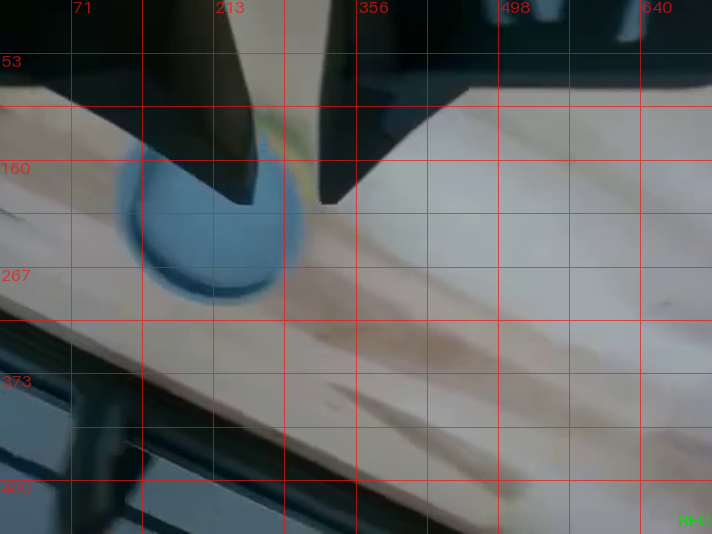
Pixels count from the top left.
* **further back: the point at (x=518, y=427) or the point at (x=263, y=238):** point at (x=518, y=427)
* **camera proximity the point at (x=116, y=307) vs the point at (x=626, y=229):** point at (x=626, y=229)
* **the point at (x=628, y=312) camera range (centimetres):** 21.1
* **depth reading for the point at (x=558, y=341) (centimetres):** 22.0
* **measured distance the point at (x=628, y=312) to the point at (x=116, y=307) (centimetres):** 23.6
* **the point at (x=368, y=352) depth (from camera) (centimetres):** 22.9
